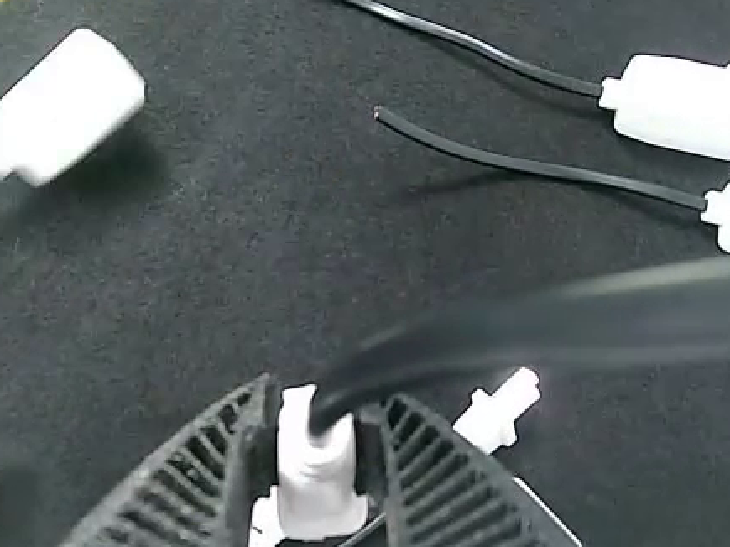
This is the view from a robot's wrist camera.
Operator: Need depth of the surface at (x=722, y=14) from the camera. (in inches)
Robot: about 12.9 in
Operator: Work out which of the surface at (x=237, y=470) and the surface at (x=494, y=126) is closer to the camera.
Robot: the surface at (x=237, y=470)
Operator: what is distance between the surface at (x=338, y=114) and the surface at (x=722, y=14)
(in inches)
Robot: about 6.8 in
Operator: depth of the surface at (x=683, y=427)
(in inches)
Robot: about 9.5 in
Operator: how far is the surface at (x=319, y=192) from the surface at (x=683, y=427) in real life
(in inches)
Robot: about 5.8 in
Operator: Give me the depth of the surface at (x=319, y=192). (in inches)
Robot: about 11.1 in
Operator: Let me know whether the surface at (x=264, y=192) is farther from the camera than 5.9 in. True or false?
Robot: true
